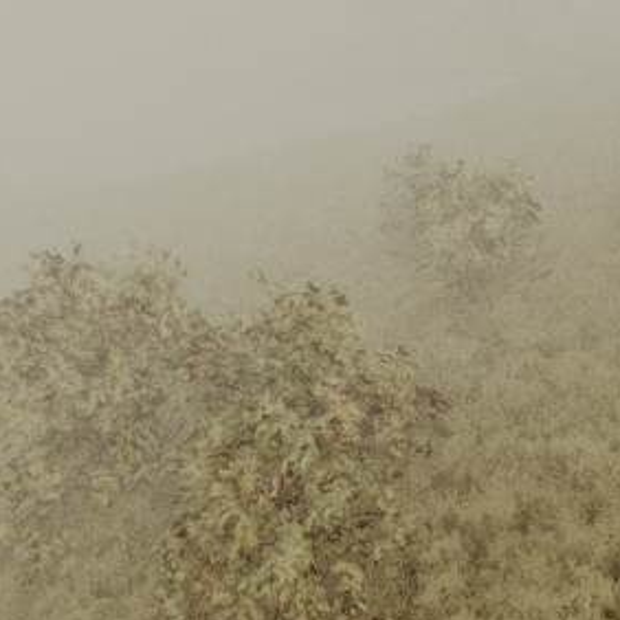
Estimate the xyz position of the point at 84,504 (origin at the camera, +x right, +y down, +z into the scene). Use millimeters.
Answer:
(-2685, 2274, 9377)

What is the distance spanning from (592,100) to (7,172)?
3469cm

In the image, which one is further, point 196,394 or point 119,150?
point 119,150

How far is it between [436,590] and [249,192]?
61.9ft

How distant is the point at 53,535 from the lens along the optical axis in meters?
9.66

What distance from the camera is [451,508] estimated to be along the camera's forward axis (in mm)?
8137

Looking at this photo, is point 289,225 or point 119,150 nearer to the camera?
point 289,225

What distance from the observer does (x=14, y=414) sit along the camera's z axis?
27.1 ft

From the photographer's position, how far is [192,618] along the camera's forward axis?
7.67 m

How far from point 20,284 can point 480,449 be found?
1511 centimetres

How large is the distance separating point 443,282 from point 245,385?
628 centimetres

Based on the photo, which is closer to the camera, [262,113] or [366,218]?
[366,218]

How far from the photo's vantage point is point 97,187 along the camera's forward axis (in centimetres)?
2964

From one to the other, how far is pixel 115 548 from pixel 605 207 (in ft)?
39.5

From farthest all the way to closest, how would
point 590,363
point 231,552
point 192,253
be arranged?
point 192,253 → point 590,363 → point 231,552

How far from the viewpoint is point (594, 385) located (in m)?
8.77

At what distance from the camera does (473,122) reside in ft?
88.4

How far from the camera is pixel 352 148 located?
27.1m

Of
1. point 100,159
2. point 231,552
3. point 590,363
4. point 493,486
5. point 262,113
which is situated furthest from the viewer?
point 262,113

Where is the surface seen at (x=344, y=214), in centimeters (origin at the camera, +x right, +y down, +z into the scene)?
(98, -268, 1880)
